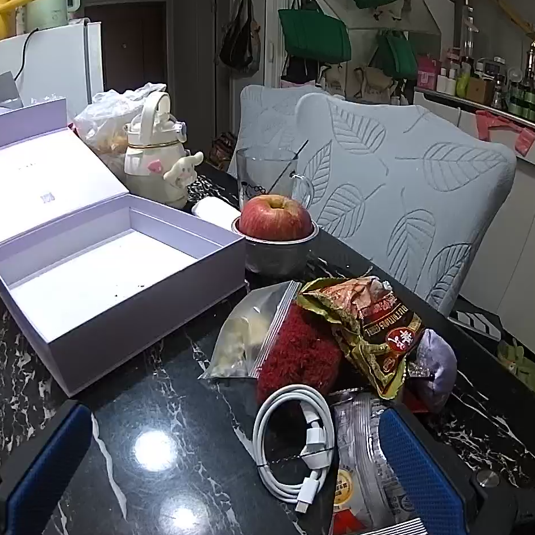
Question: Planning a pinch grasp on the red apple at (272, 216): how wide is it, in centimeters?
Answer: ~7.5 centimeters

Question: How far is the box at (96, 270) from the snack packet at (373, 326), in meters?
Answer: ~0.321 meters

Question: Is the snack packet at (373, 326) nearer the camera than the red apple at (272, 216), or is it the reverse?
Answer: The snack packet

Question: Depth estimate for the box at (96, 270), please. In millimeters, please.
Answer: ~401 millimeters

